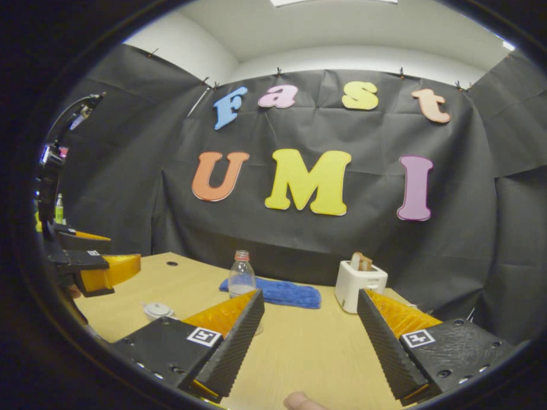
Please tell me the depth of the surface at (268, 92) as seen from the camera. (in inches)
42.5 inches
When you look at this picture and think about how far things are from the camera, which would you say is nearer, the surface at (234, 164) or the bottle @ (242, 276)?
The bottle @ (242, 276)
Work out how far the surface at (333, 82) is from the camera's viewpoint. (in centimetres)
92.0 centimetres
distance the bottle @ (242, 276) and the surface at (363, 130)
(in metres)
0.866 metres
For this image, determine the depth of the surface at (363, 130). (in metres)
0.780 metres
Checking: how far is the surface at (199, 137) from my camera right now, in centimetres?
121.1 centimetres
